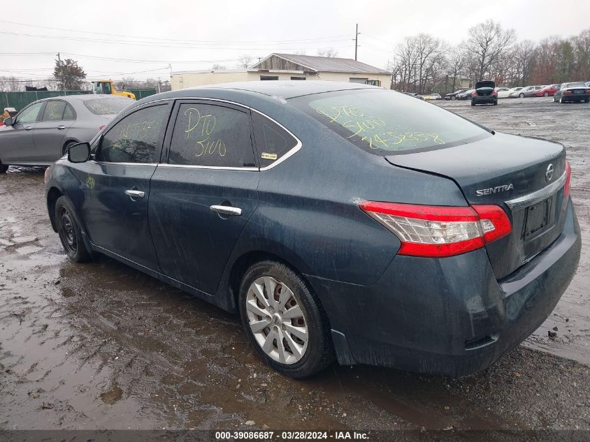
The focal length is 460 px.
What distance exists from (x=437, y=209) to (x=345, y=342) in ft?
2.77

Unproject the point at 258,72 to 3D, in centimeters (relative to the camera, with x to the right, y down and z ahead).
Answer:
(-299, -1230, 3831)

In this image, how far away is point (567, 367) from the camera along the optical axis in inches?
110

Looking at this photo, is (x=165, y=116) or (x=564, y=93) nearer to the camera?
(x=165, y=116)

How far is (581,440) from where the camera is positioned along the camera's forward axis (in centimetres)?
222

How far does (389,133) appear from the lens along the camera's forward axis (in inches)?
106

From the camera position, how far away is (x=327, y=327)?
2.50 metres

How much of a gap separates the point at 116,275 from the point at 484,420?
3.51 meters

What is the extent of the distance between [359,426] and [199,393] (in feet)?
3.11

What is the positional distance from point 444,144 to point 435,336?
3.77 ft

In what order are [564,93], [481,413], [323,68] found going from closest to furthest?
[481,413] < [564,93] < [323,68]

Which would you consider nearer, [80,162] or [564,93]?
[80,162]

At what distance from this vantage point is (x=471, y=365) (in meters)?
2.13

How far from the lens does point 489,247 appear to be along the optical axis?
6.91 ft

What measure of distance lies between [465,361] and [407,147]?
1.14 m

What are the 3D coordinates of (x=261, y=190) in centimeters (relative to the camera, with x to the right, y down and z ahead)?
(-19, -18, 264)

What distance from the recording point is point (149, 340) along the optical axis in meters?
3.30

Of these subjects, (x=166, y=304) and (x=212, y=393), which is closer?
(x=212, y=393)

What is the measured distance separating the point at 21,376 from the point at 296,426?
1.82 metres

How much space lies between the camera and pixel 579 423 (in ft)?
7.64

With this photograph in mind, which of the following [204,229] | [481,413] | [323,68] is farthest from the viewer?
[323,68]

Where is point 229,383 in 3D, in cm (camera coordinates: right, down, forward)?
(-39, 98, 278)

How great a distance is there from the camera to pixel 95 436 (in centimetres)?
239
